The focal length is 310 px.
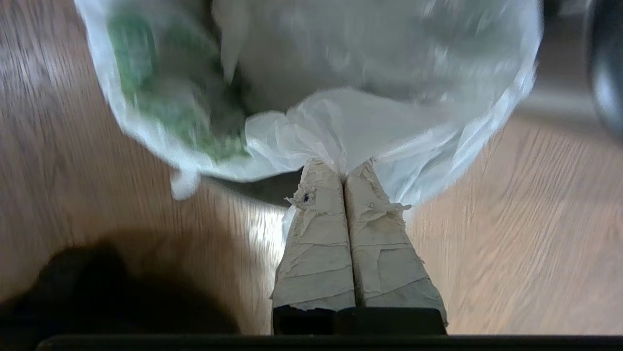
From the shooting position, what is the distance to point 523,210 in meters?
0.539

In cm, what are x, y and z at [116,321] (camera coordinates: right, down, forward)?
(-26.3, 19.0, 41.6)

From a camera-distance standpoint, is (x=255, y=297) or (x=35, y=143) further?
(x=255, y=297)

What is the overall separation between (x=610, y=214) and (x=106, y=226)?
869 mm

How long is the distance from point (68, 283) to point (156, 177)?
0.587 ft

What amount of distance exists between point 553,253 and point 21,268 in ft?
3.134

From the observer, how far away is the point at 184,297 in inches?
22.47

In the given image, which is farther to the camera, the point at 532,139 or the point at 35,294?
the point at 532,139

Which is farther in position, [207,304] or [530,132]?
[207,304]

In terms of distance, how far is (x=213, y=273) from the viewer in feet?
1.833

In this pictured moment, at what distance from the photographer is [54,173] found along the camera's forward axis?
47.4 centimetres

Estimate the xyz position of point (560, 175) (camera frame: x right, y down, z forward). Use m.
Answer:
(0.411, -0.005, 0.515)

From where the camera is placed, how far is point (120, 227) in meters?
0.516

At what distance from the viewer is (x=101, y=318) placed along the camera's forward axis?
41.1 cm

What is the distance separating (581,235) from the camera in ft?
1.860

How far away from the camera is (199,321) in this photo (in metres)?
0.540

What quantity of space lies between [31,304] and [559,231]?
0.815 m

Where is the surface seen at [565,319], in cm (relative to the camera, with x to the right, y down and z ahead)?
(52.8, 29.5, 65.0)

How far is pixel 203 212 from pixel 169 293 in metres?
0.181

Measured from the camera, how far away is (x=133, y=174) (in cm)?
48.0

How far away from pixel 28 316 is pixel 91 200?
6.98 inches
